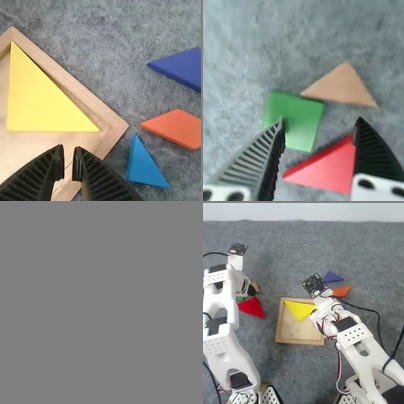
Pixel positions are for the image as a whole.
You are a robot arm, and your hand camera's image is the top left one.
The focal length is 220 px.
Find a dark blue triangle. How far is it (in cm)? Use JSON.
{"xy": [186, 71], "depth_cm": 18.5}
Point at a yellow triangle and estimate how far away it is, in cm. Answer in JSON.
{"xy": [37, 98], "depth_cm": 16.5}
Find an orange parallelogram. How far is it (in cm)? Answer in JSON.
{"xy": [184, 128], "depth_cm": 17.5}
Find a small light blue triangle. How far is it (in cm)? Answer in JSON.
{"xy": [143, 166], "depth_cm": 16.7}
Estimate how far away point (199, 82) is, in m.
0.185
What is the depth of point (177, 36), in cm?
19.9
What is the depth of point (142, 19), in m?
0.198
